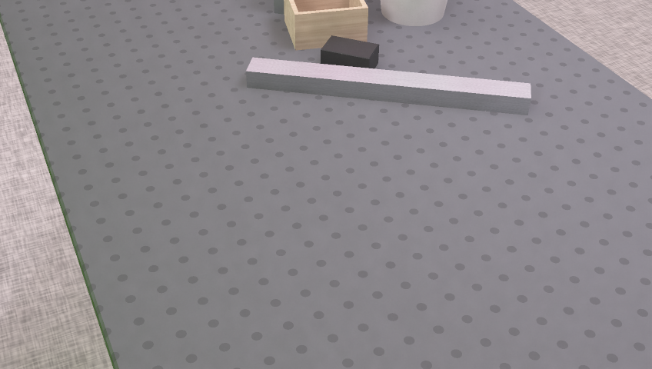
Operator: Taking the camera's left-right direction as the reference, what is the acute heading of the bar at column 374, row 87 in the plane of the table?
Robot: 10 deg
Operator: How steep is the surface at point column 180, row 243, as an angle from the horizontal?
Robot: 0 deg
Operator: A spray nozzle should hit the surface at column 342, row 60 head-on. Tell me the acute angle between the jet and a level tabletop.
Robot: 0 deg
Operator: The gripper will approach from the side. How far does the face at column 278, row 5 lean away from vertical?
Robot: 0 deg
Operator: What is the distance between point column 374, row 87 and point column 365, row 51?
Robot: 5.3 cm
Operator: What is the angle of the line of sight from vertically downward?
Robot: 51 deg
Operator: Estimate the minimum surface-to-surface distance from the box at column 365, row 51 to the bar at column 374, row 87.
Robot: 1.1 cm
